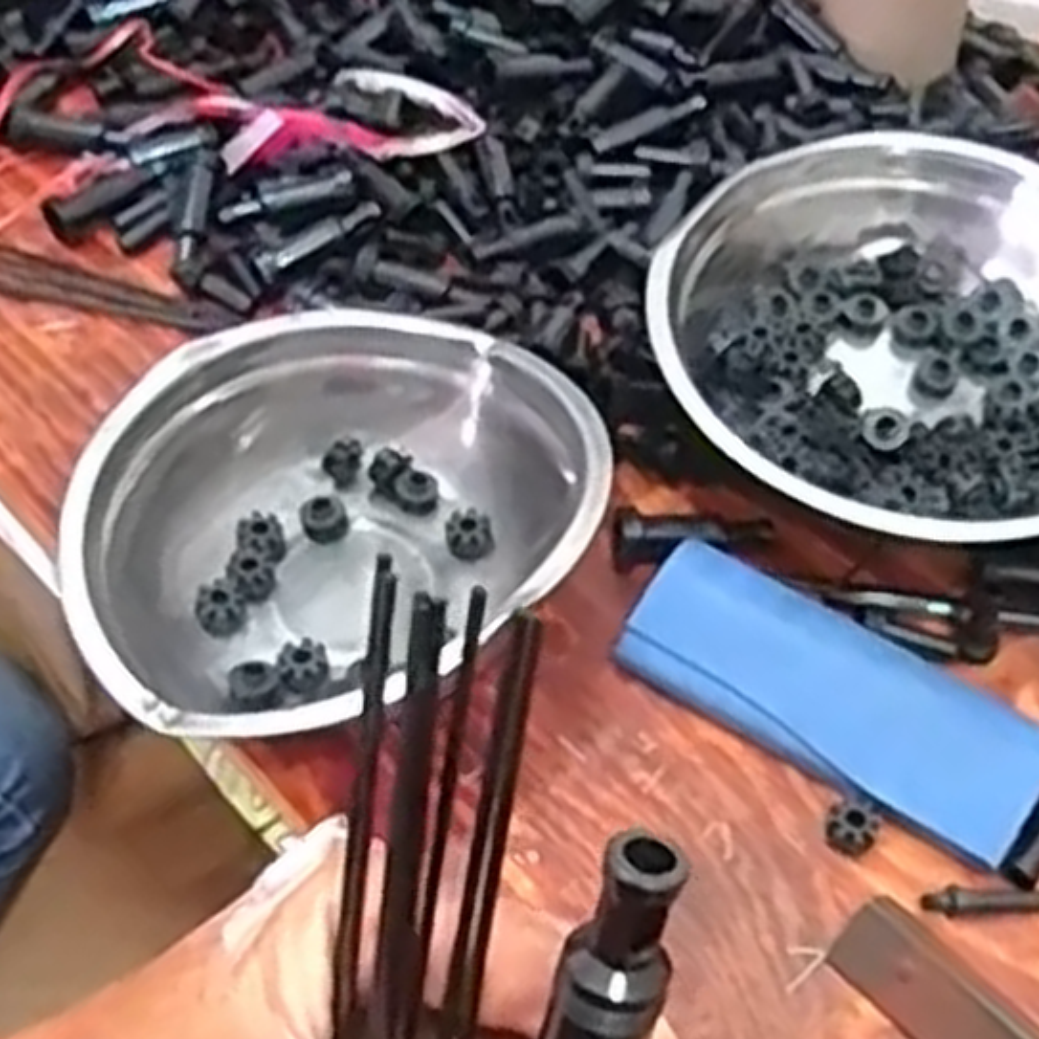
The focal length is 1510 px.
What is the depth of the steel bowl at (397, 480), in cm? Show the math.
Opposite edges: (59, 514), (605, 514)
Physical size ~ 21.2 cm
Size in pixels = 605 - 59 = 546 px
Depth = focal length * physical size / size in pixels = 1510 * 21.2 / 546 = 58.6 cm
